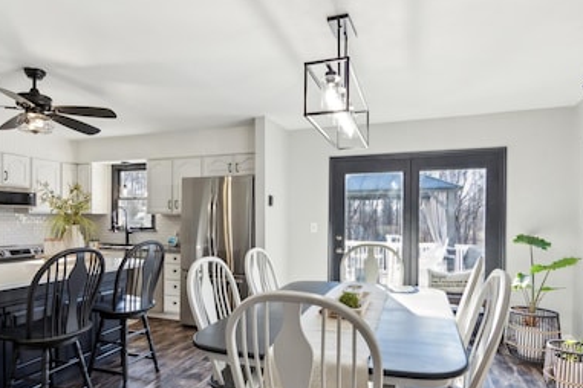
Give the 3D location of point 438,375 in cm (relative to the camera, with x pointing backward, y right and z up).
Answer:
(-140, 50, -62)

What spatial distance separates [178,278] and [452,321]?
11.9 ft

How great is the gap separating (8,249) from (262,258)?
11.7ft

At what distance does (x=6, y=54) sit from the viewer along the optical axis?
2.79m

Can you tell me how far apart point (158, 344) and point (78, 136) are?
321 centimetres

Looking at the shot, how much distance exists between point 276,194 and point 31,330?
2992 millimetres

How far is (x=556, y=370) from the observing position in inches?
119

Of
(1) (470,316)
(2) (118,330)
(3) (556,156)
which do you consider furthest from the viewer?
(3) (556,156)

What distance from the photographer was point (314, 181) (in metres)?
5.13

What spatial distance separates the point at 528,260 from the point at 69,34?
4.41 meters

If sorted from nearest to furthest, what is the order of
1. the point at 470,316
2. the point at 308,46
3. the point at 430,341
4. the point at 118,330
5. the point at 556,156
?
the point at 430,341
the point at 470,316
the point at 308,46
the point at 118,330
the point at 556,156

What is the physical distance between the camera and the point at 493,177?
4452 millimetres

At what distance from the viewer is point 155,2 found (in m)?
2.19

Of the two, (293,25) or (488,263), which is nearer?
(293,25)

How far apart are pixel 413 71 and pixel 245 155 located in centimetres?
238

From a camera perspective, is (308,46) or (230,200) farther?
(230,200)

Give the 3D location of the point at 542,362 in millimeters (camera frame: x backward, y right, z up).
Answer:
(-3651, 2185, -1487)

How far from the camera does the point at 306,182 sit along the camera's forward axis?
5.16 m

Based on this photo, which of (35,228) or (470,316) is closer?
(470,316)

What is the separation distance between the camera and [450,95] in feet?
12.5

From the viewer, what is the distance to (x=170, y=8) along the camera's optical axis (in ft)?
7.38

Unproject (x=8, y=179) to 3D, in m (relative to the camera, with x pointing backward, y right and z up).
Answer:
(-4.84, -3.41, 0.17)

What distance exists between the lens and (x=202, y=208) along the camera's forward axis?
471cm
